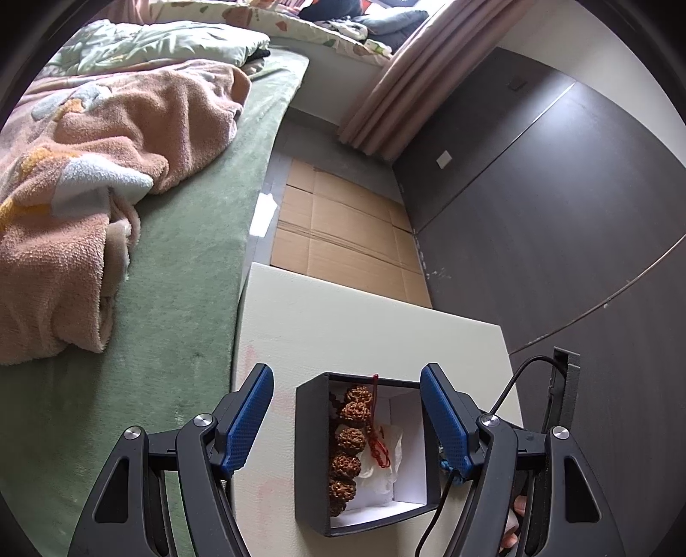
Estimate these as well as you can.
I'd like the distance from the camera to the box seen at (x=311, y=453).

6.0 in

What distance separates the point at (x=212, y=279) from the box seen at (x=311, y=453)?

6.6 in

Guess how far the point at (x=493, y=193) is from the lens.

33.8 in

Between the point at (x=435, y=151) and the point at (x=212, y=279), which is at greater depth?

the point at (x=435, y=151)

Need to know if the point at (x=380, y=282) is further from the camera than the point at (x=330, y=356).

yep

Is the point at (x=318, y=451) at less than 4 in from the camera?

nope

